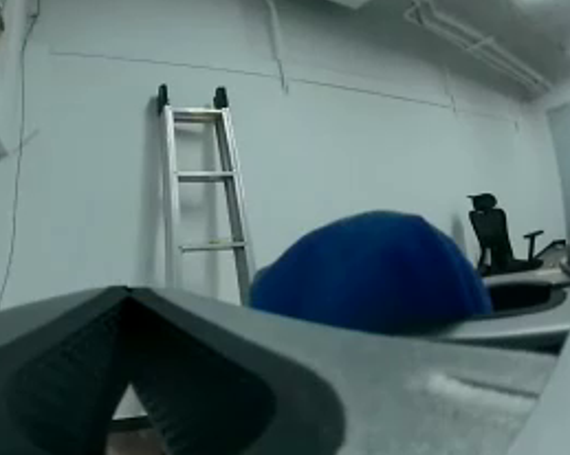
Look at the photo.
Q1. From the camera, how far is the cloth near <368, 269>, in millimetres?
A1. 158

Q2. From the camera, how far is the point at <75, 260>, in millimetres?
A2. 1435

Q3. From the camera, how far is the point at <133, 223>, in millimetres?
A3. 1622

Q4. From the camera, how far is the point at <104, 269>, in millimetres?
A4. 1534

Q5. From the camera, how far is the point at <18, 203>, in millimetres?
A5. 1225

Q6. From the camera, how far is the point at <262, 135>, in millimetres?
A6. 2135

